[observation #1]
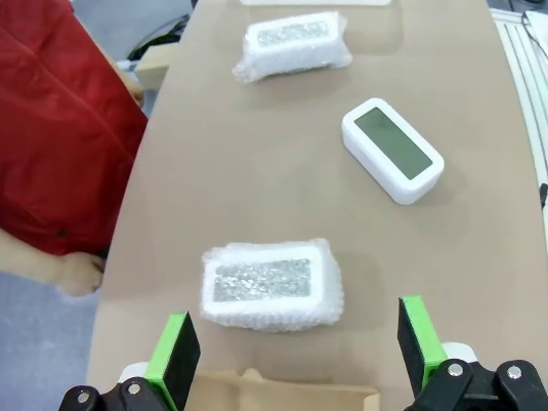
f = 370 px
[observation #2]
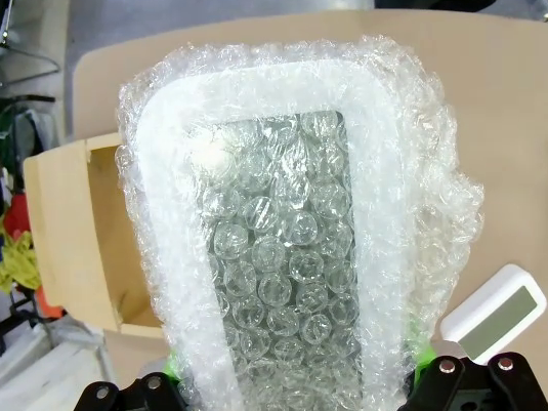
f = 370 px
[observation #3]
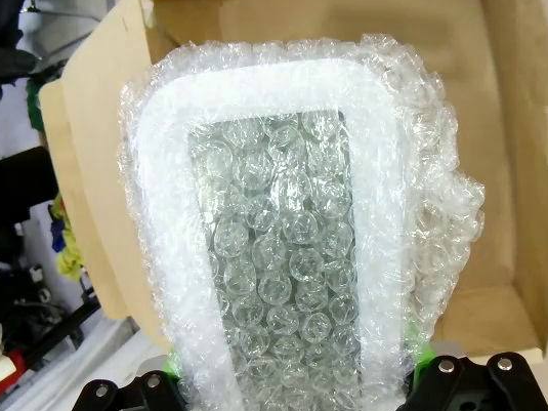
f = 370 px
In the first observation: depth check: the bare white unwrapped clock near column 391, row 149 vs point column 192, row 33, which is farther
Point column 192, row 33.
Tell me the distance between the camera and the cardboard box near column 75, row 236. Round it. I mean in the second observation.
Approx. 44cm.
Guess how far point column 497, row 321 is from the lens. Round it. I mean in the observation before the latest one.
Approx. 38cm.
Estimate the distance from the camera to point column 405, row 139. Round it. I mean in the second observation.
Approx. 9cm.
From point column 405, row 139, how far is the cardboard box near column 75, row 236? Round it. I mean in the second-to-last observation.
Approx. 46cm.
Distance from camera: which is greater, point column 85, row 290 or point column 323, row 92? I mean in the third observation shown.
Point column 85, row 290.
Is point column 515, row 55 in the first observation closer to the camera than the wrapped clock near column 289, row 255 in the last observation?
No.
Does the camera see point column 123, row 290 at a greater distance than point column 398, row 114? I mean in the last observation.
Yes.
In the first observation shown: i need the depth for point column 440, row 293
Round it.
Approx. 40cm.
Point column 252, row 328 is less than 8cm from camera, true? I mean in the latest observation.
No.
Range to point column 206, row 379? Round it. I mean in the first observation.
Approx. 41cm.
